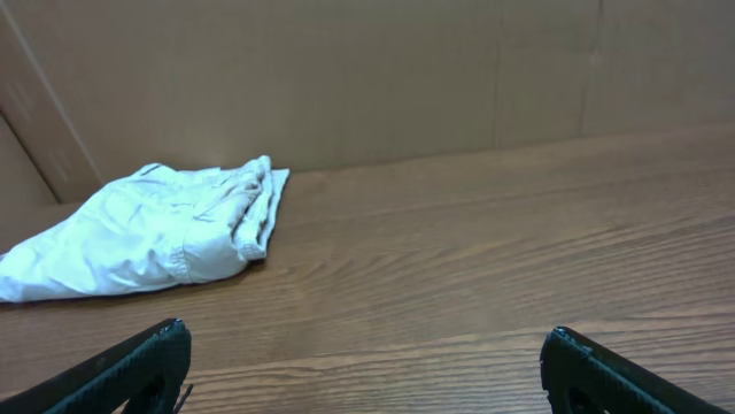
Estimate the camera's range to pixel [492, 204]. Use metres. Number only.
Answer: 0.472
Which one is less deep in the scene, pixel [47, 282] or pixel [137, 368]?
Answer: pixel [137, 368]
So how far away from us is pixel [63, 308] in this picture (metres)? Number only.
Answer: 0.393
If I drew a straight line from pixel [426, 188] to pixel [140, 261], how long would it be (metres)? Number only.
Answer: 0.358
